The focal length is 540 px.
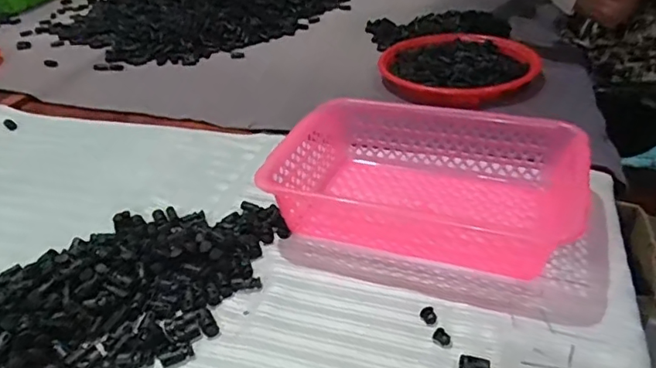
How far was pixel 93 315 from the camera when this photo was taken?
1.542ft

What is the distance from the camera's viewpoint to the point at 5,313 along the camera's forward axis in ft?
1.481

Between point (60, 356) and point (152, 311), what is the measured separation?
0.257ft

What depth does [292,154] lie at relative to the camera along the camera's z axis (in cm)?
59.2

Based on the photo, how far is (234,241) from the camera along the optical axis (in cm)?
53.9

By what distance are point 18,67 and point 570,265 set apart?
100.3 centimetres

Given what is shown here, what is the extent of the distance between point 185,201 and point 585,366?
17.39 inches

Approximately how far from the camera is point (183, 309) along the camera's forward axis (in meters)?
0.478

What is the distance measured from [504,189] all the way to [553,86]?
8.35 inches

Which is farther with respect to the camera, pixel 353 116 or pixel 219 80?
pixel 219 80

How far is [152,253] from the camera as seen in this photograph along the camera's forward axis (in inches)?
20.47

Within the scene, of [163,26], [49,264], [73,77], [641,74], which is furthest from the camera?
[163,26]

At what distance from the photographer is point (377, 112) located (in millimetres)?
628

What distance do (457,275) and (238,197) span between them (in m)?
0.271

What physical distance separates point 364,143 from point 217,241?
22.1 centimetres

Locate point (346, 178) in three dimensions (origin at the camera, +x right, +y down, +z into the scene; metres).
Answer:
(0.021, -0.007, 0.628)

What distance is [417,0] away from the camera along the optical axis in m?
1.045

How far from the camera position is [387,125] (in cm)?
62.8

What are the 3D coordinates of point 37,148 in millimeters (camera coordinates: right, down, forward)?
(-419, -51, 778)

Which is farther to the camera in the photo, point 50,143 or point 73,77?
point 73,77

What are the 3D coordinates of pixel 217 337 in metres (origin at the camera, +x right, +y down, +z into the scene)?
(-0.094, 0.130, 0.458)

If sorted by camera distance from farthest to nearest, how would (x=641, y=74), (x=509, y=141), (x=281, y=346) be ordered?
(x=641, y=74)
(x=509, y=141)
(x=281, y=346)
